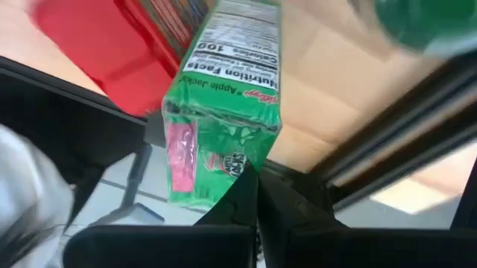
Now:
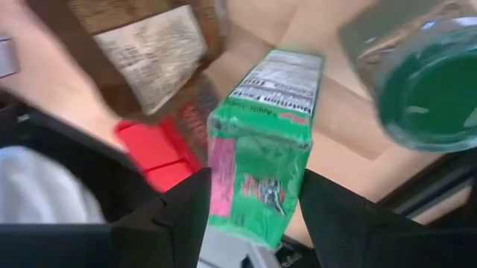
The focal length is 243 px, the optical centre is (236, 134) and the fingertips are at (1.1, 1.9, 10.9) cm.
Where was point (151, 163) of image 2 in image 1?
[106, 67]
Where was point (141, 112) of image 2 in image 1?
out of view
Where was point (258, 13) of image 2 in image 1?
out of view
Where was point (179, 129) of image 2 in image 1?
[141, 2]
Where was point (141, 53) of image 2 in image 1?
out of view
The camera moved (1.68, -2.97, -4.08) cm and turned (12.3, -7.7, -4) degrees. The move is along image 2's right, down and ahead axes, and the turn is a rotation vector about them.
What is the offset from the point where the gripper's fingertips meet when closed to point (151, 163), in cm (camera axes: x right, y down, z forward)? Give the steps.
Match in image 1: (106, 67)
Lens distortion: small
Corrected for the turn = (106, 67) rotated by (-12.3, 7.7, 4) degrees = (152, 116)
Parallax in y = 116 - 163 = -47 px
Pixels from centre = 116 - 134 = -18 px
Depth = (focal length · move down - pixels from centre · move ahead) / parallax = (243 · (-2.97) - (-18) · (-4.08)) / (-47) = (-721.71 - 73.44) / (-47) = -795.15 / (-47) = 16.9 cm
Right of the camera = (x - centre x) · depth / focal length = (151 - 236) · 16.9 / 243 = -5.9 cm
Down from the camera = (y - centre y) · depth / focal length = (163 - 134) · 16.9 / 243 = 2.0 cm
From the fingertips = (right, down, depth) - fingertips = (-5.9, 2.0, 16.9) - (1.1, 1.9, 10.9) = (-7.0, 0.1, 6.0) cm
Would closing now pinch that exact spot? no
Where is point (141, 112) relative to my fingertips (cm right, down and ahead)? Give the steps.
Match in image 1: out of view, so can't triangulate
Depth ≈ 10.8 cm
Right of the camera = (x - centre x) · depth / focal length = (141 - 236) · 10.8 / 243 = -4.2 cm
Down from the camera = (y - centre y) · depth / focal length = (112 - 134) · 10.8 / 243 = -1.0 cm
From the fingertips = (right, down, depth) - fingertips = (-4.2, -1.0, 10.8) - (1.1, 1.9, 10.9) = (-5.3, -2.9, -0.1) cm
Would closing now pinch that exact spot? no
